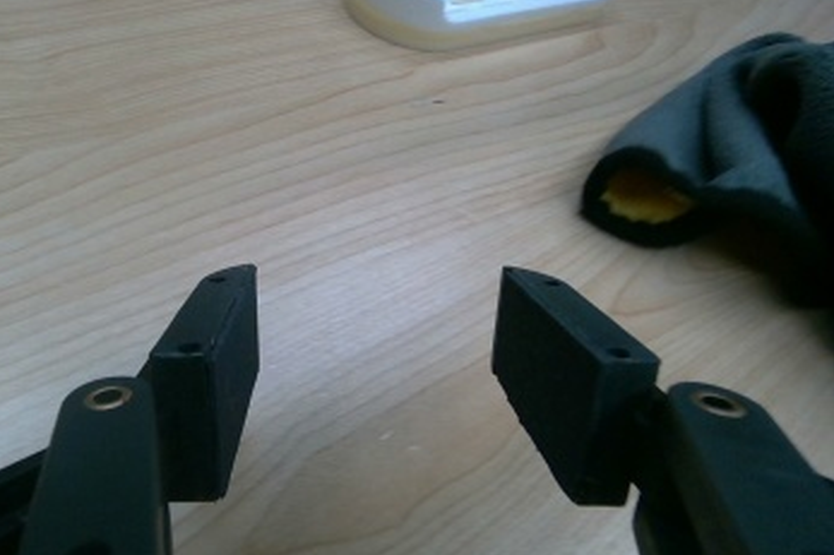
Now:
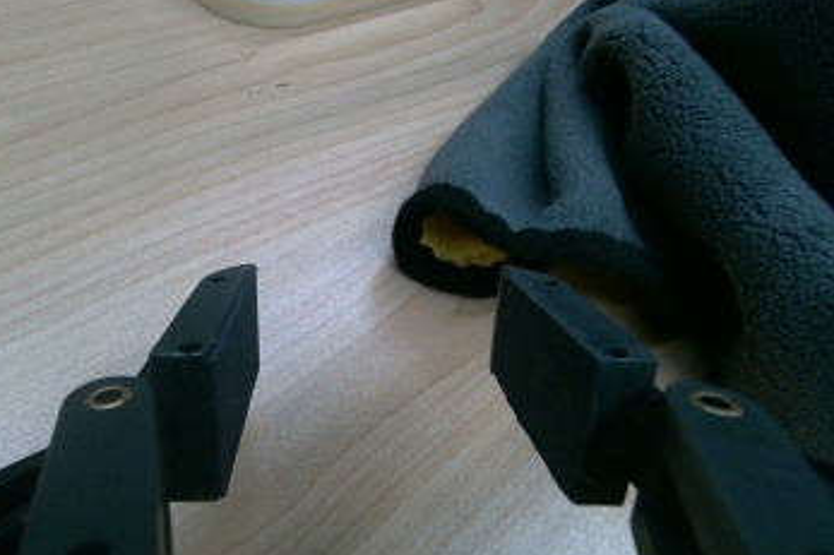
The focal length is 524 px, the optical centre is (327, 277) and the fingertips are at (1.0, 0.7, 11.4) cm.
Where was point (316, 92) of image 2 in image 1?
[467, 110]
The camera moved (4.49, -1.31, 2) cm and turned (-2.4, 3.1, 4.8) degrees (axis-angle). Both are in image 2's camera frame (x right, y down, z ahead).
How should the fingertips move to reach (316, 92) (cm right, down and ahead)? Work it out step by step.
Match in image 1: (467, 110)
Lens distortion: small
Corrected for the turn = (467, 110) rotated by (2.4, -3.1, -4.8) degrees = (424, 78)
Shift in x = 424 - 316 = 108 px
Pixels from centre = 424 - 327 = 97 px
Depth = (focal length × move right - pixels from centre × move ahead) / shift = (524 × 4.49 - 97 × 2) / 108 = (2352.76 - 194) / 108 = 2158.76 / 108 = 20.0 cm
Right of the camera = (x - centre x) × depth / focal length = (316 - 327) × 20.0 / 524 = -0.4 cm
Down from the camera = (y - centre y) × depth / focal length = (92 - 277) × 20.0 / 524 = -7.1 cm
From the fingertips = (right, down, depth) - fingertips = (-0.4, -7.1, 20.0) - (1.0, 0.7, 11.4) = (-1.4, -7.8, 8.6) cm
Between the fingers? no
